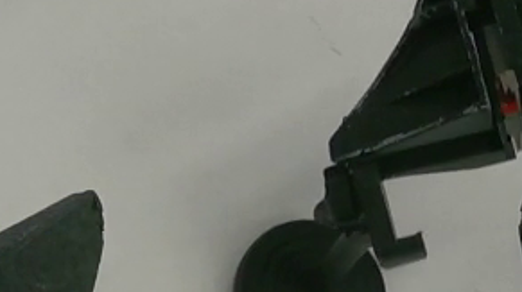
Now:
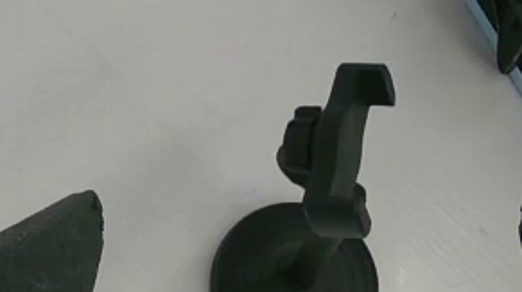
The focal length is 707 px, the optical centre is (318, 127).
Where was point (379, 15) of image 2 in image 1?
hidden
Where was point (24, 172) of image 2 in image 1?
hidden
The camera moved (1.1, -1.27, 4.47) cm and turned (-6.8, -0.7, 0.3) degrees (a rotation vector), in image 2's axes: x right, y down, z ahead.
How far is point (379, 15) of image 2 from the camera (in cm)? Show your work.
Match in image 1: hidden, so can't triangulate
Estimated depth: about 59.9 cm
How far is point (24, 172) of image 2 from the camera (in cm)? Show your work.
Match in image 1: hidden, so can't triangulate
Estimated depth: about 47.0 cm
